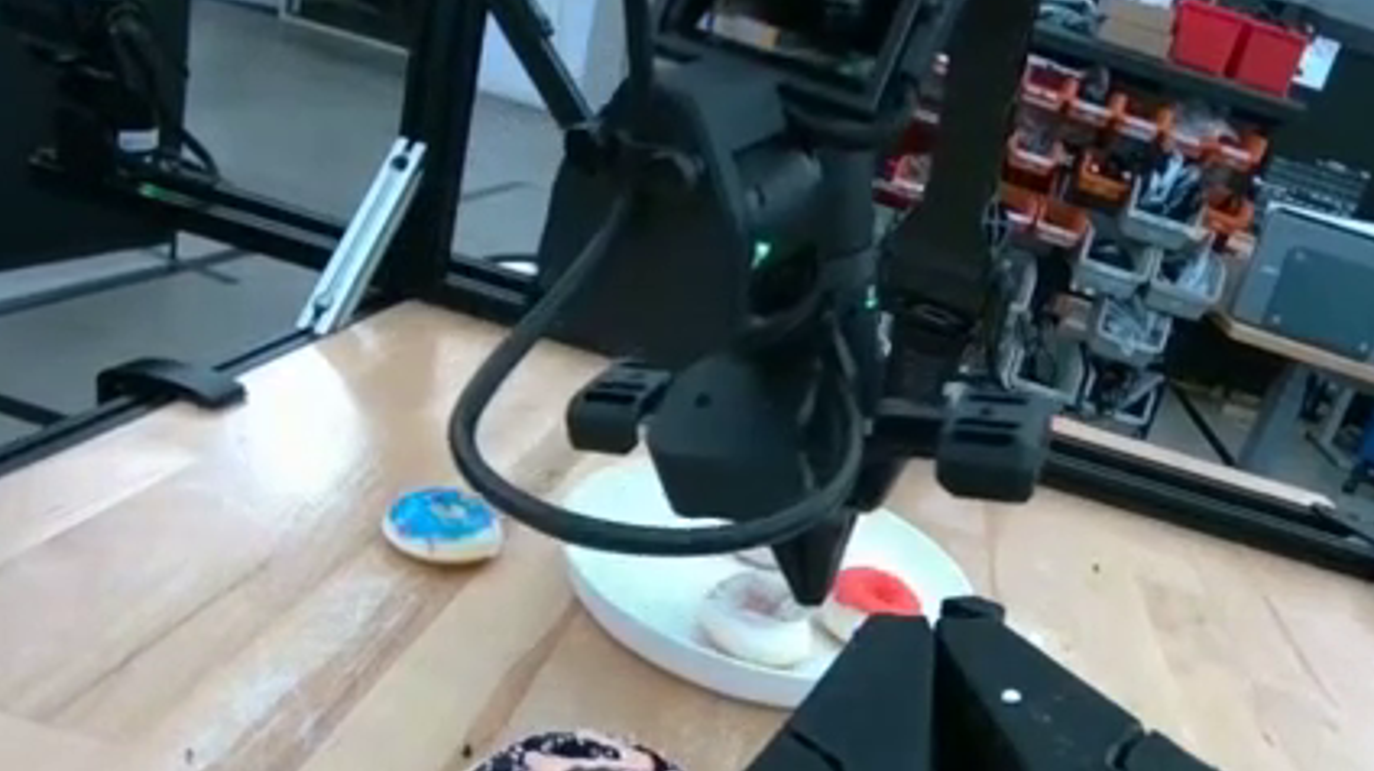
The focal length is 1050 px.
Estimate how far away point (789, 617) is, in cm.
44.1
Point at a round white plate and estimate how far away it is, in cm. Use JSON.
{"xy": [643, 594], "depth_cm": 43.4}
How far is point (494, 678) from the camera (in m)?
0.376
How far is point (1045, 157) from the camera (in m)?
2.163
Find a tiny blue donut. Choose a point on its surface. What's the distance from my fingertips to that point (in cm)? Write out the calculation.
Where the fingertips would meet: pixel (927, 639), depth: about 10.9 cm
Tiny blue donut: pixel (442, 523), depth: about 44.9 cm
Forward = object depth - fingertip depth = 44.9 - 10.9 = 34.0 cm
Right of the fingertips: about -17.5 cm
Down from the fingertips: about 0.8 cm
Total distance = sqrt(forward^2 + right^2 + down^2) = sqrt(34.0^2 + (-17.5)^2 + 0.8^2) = 38.2 cm
